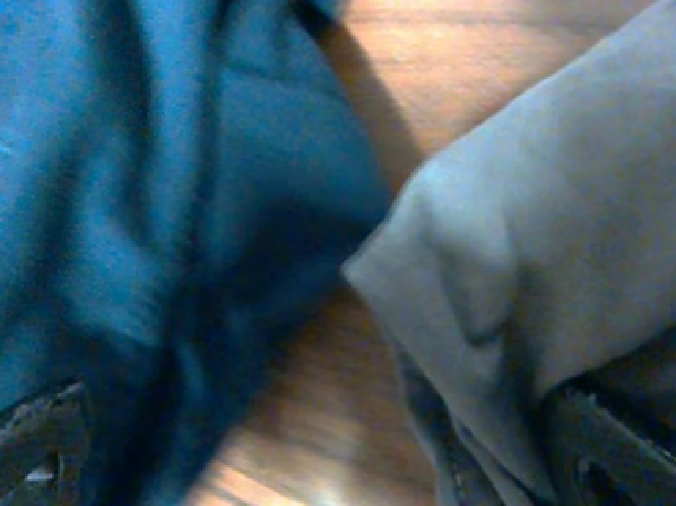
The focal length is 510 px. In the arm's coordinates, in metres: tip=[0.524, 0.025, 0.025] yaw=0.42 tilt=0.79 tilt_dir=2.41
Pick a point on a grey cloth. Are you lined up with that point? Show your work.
Grey cloth: at (590, 246)
Where the gripper would land if lowered vertically: (360, 392)
Gap right in the picture ≈ 0.051 m
Gap up in the picture ≈ 0.029 m
Picture right, in the arm's axes = (cos(yaw), sin(yaw)) = (cos(0.42), sin(0.42)) = (0.913, 0.408)
Picture up, in the arm's axes = (-sin(yaw), cos(yaw)) = (-0.408, 0.913)
Move = gap right × picture right + gap up × picture up = 0.051 × (0.913, 0.408) + 0.029 × (-0.408, 0.913) = (0.035, 0.047) m
Goal = tip + move = (0.524, 0.025) + (0.035, 0.047) = (0.559, 0.072) m
Distance to move = √(0.035² + 0.047²) = 0.059 m
Lined up (within 0.02 m)? 0.059 ≥ 0.02, so no
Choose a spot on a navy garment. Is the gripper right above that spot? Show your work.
Navy garment: at (96, 189)
Where the gripper would land if lowered vertically: (360, 392)
Gap right in the picture ≈ -0.043 m
Gap up in the picture ≈ 0.042 m
Picture right, in the arm's axes = (cos(yaw), sin(yaw)) = (cos(0.42), sin(0.42)) = (0.913, 0.408)
Picture up, in the arm's axes = (-sin(yaw), cos(yaw)) = (-0.408, 0.913)
Move = gap right × picture right + gap up × picture up = -0.043 × (0.913, 0.408) + 0.042 × (-0.408, 0.913) = (-0.056, 0.021) m
Goal = tip + move = (0.524, 0.025) + (-0.056, 0.021) = (0.468, 0.046) m
Distance to move = √((-0.056)² + 0.021²) = 0.060 m
Lined up (within 0.02 m)? 0.060 ≥ 0.02, so no
